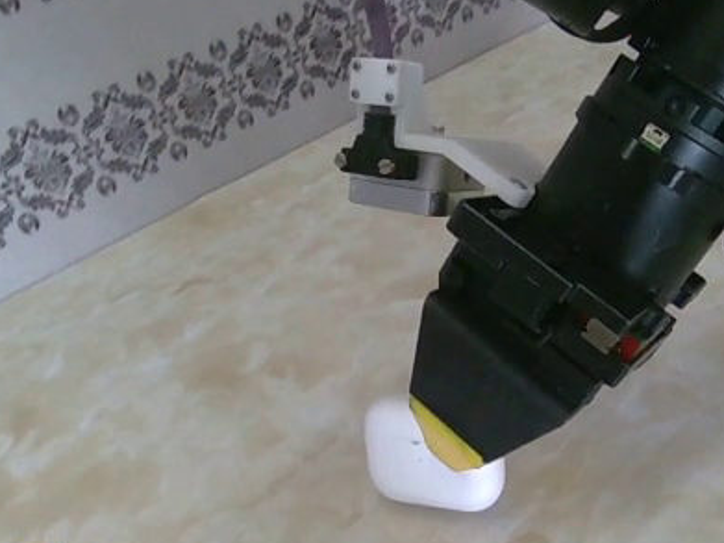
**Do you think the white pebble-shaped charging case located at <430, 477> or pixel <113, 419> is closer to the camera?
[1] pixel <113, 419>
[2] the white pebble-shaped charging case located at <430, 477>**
2

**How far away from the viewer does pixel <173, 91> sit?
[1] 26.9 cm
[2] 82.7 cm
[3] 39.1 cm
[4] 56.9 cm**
4

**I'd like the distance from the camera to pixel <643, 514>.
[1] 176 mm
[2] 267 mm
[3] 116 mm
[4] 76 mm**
2

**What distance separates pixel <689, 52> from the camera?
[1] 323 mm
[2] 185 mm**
2

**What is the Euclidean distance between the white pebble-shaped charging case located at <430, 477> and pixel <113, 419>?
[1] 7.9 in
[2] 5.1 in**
1

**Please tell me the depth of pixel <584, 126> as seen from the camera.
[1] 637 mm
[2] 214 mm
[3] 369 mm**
2

